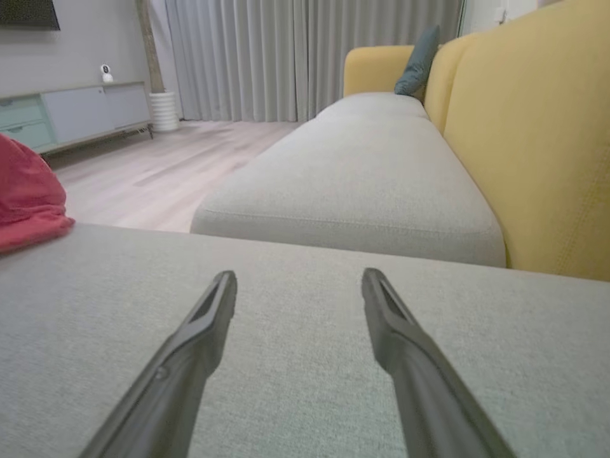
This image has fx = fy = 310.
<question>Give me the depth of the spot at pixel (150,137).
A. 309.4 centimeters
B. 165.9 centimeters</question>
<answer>A</answer>
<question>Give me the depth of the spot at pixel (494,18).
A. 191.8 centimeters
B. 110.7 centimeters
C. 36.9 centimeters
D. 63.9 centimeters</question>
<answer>A</answer>
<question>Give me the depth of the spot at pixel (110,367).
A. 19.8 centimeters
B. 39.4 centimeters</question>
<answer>A</answer>
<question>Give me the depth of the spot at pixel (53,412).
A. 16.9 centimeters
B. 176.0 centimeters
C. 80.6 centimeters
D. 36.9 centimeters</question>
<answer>A</answer>
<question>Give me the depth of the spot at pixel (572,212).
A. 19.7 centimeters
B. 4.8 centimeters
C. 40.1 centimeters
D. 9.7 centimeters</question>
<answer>C</answer>
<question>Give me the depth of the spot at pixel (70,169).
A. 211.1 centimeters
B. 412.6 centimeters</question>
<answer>A</answer>
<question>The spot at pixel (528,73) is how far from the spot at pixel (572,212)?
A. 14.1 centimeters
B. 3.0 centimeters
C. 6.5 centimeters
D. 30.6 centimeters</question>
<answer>D</answer>
